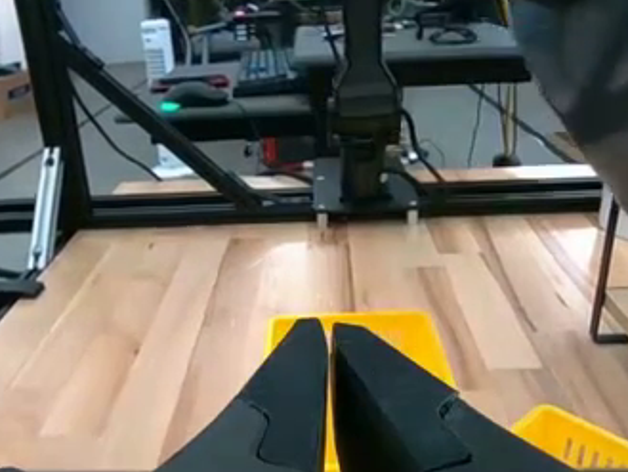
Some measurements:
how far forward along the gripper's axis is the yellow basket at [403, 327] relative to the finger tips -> Projected onto the approach axis, the distance from the fingertips to the yellow basket at [403, 327] comes to 36.4cm.
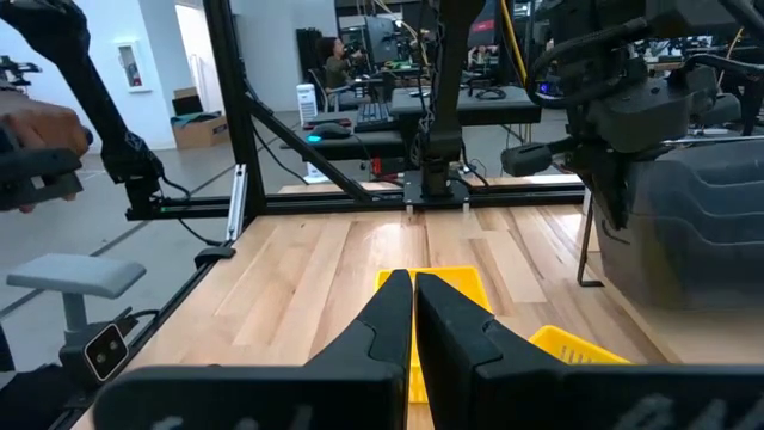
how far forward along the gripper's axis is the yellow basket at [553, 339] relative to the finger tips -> Projected onto the approach axis, the distance from the fingertips to the yellow basket at [553, 339] comes to 18.2cm.
